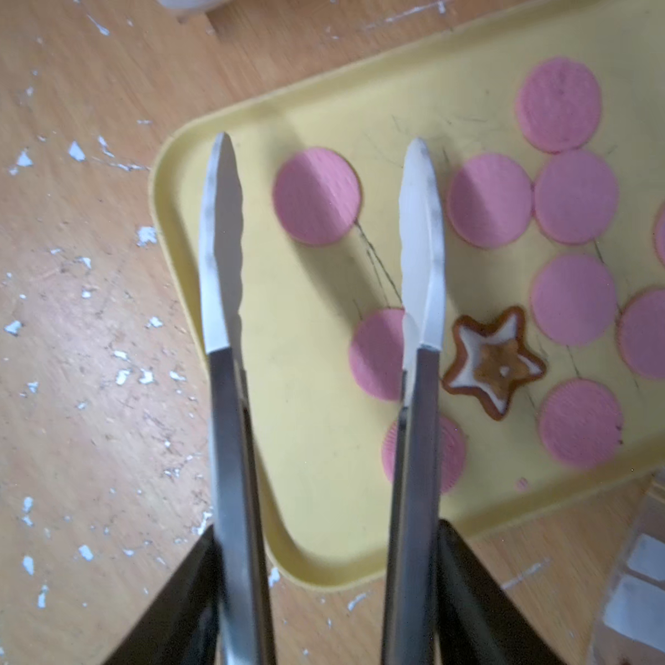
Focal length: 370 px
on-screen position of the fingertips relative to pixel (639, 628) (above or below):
above
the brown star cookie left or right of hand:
right
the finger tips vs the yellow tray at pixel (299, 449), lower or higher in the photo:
lower
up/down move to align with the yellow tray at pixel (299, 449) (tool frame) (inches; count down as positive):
1.9
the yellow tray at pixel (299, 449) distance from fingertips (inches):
3.7
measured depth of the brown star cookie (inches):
6.9
